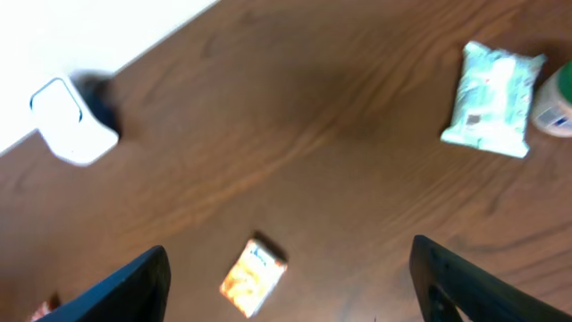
[request] Is a small rightward camera yaw a good way to centre the green cap seen at [563, 88]?
[reply] yes
[request] Which image half, left or right, should the arm drop a lid in so it is on the other side from the teal packet seen at [487, 129]?
[reply] left
[request] Does dragging the teal packet seen at [487, 129] rightward take it away from the middle of the image?
[reply] yes
[request] After a vertical flip of this frame, where would the green cap seen at [563, 88] appear: left or right?
[reply] right
